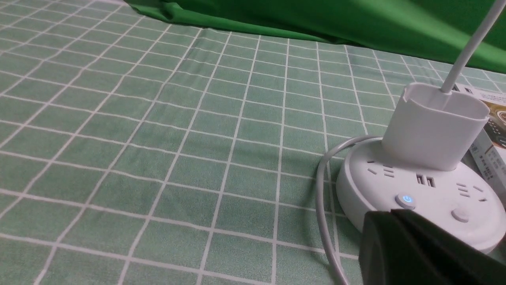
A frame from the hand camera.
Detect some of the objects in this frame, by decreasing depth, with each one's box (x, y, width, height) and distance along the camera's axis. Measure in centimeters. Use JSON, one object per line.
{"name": "green cloth", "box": [126, 0, 380, 73], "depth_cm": 62.1}
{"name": "white power adapter", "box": [316, 0, 190, 285], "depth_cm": 32.2}
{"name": "white round power strip", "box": [336, 138, 170, 115], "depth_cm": 29.2}

